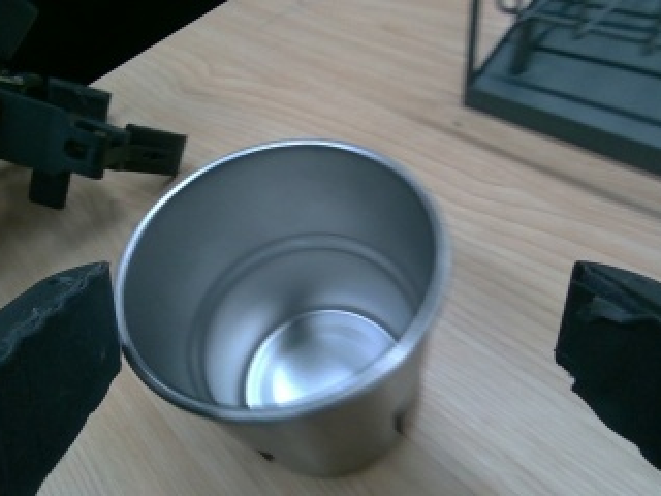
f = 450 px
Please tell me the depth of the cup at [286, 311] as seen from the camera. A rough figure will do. 17cm, roughly.
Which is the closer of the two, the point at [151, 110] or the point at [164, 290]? The closer one is the point at [164, 290].
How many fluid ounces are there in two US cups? Two US cups are 16 US fluid ounces.
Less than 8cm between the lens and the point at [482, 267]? no
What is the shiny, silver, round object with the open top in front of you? A metal cup
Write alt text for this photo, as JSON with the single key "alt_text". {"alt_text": "An empty stainless steel cup on a light wooden table, between two dark gripper fingers, with a dark rack in the background."}
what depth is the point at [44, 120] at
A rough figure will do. About 19cm.
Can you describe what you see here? An empty metal cup stands on a wood-grain table between my black gripper fingers, with a dark rack at the upper right and some black mechanical parts at the upper left.
